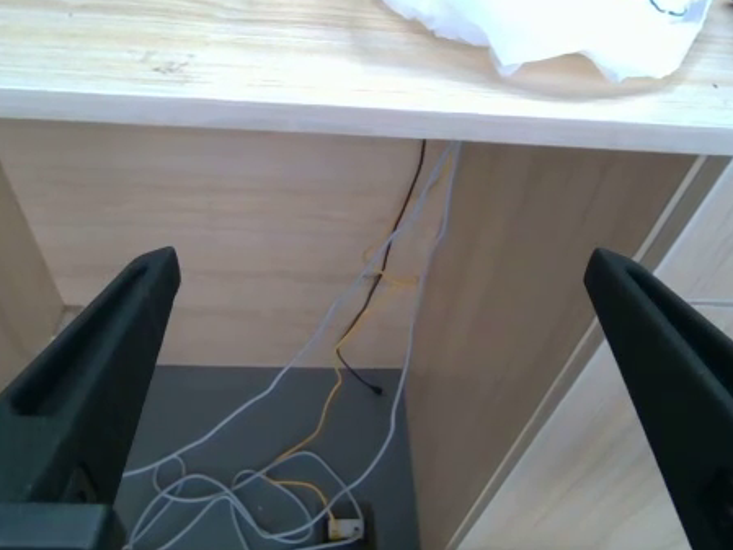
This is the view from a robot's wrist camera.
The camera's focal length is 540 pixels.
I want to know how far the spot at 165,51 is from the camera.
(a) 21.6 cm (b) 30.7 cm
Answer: b
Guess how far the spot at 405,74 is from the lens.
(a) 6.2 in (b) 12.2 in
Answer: b
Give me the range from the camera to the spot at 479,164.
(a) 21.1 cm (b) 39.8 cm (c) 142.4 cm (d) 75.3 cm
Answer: d
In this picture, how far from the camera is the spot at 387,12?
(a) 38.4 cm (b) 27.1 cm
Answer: a
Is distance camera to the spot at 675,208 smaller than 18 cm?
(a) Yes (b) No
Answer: b
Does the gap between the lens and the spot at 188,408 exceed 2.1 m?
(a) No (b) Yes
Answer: a
